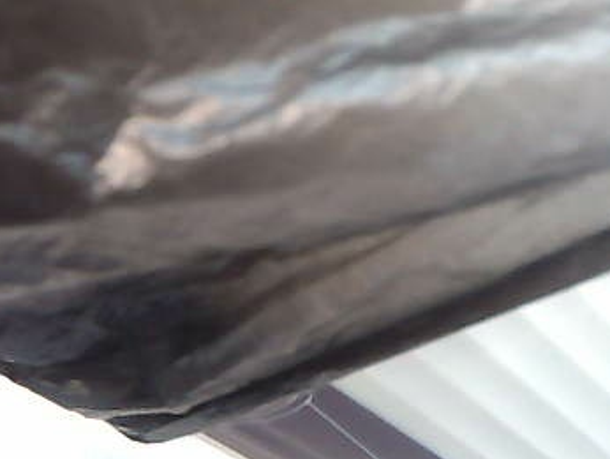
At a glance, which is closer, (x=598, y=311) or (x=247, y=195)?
(x=247, y=195)

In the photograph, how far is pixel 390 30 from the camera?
6.3cm

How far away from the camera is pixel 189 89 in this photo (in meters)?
0.066

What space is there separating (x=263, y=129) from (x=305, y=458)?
0.120 meters

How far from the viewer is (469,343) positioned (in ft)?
0.440

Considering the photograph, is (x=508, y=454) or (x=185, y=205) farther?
(x=508, y=454)

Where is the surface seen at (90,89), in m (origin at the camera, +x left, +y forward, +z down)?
(0.018, 0.067, -0.012)

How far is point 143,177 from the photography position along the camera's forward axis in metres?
0.068

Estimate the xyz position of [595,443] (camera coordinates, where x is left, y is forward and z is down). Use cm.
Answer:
(-5.6, 16.0, 4.1)

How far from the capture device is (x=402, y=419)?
0.486 feet

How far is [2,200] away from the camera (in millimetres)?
71

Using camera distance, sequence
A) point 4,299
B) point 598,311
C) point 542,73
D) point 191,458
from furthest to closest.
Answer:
point 191,458 > point 598,311 > point 4,299 > point 542,73

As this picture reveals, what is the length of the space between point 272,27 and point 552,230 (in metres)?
0.033

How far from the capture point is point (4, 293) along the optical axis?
8.6cm

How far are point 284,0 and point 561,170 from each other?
0.087 ft

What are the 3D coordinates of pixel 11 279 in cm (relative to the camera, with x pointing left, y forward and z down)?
(3.0, 8.2, 0.5)

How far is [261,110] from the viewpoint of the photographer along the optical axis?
6.5 cm

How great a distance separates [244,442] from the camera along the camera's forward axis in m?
0.171

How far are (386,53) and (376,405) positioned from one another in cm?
9.4

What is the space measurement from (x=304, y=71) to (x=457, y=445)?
110 mm

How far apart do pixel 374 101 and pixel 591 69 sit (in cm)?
1.6

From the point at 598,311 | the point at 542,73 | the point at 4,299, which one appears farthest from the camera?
the point at 598,311

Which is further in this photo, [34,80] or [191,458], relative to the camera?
[191,458]
